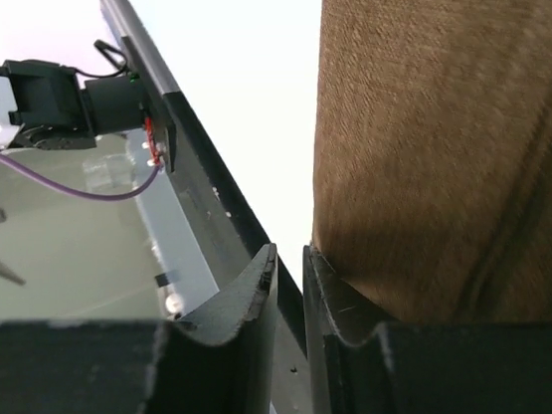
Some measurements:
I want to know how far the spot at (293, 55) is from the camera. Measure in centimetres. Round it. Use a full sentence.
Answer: The camera is separated from the spot at (293, 55) by 17 centimetres.
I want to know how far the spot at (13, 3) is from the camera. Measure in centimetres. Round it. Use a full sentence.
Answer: The camera is separated from the spot at (13, 3) by 61 centimetres.
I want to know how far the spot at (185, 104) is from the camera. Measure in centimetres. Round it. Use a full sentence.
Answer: The camera is separated from the spot at (185, 104) by 38 centimetres.
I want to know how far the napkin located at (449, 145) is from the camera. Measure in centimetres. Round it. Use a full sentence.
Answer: The camera is separated from the napkin located at (449, 145) by 9 centimetres.
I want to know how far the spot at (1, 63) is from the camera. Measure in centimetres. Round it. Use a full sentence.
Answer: The camera is separated from the spot at (1, 63) by 66 centimetres.
